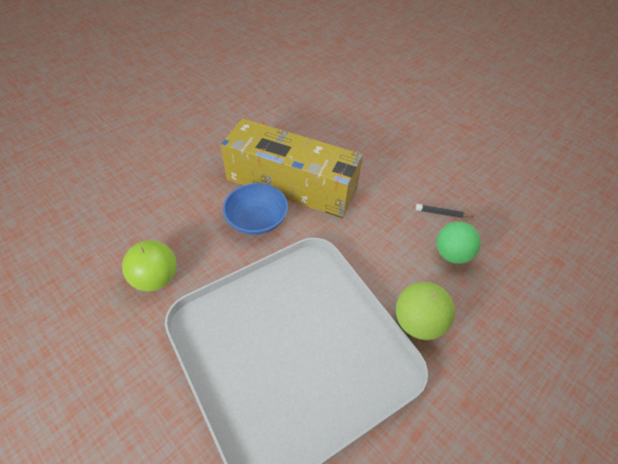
* **the tray at (293, 357) compared to the box at (293, 166), nearer:** the tray
* **nearest pick (the surface at (244, 461), the ball at (458, 243)):** the surface at (244, 461)
* **camera depth of the bowl at (255, 208):** 63.4 cm
* **which farther the surface at (278, 115) vs the surface at (312, 257):** the surface at (278, 115)
* **the surface at (312, 257) to the ball at (458, 243) straight line:** 19.3 cm
* **the surface at (435, 293) depth (from camera):** 47.4 cm
* **farther one between the surface at (553, 2) and the surface at (186, 310):** the surface at (553, 2)
* **the surface at (319, 302) camera range:** 54.2 cm
